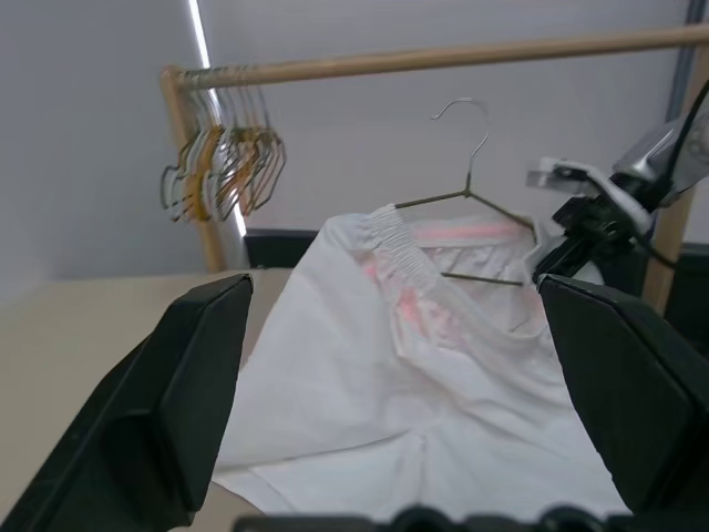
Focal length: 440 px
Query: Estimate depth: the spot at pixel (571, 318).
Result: Somewhere near 3.7 in.
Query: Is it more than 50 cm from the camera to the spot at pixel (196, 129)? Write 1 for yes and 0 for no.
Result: 1
